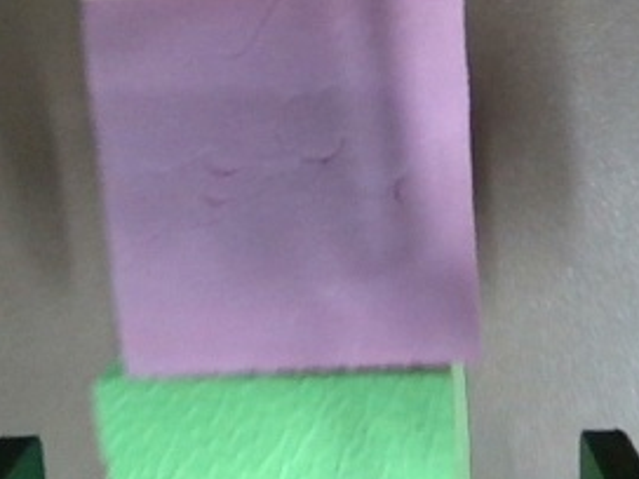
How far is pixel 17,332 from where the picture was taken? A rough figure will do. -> roughly 22 cm
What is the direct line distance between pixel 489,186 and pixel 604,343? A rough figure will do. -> roughly 4 cm
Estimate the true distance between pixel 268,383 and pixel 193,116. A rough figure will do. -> roughly 4 cm
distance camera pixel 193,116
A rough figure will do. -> roughly 14 cm
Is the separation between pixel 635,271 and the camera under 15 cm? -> nope
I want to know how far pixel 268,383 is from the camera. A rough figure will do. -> roughly 15 cm
